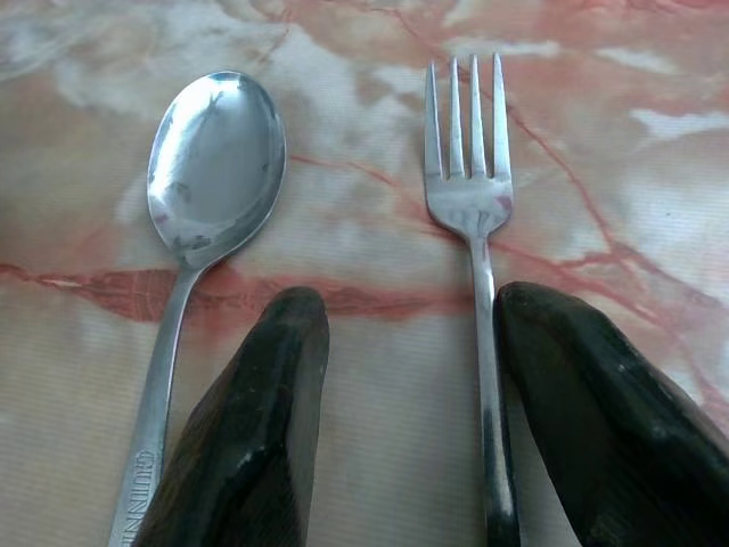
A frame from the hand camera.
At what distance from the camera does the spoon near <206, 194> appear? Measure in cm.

12.8 centimeters.

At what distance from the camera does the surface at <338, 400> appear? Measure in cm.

10.5 centimeters.

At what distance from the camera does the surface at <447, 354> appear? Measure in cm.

10.6 centimeters.

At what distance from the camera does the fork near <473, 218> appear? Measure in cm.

12.3 centimeters.

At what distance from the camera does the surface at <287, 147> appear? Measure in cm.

14.6 centimeters.

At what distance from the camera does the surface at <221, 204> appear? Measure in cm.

12.8 centimeters.

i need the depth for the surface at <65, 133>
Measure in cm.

16.3 centimeters.

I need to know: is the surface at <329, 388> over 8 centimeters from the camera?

Yes.

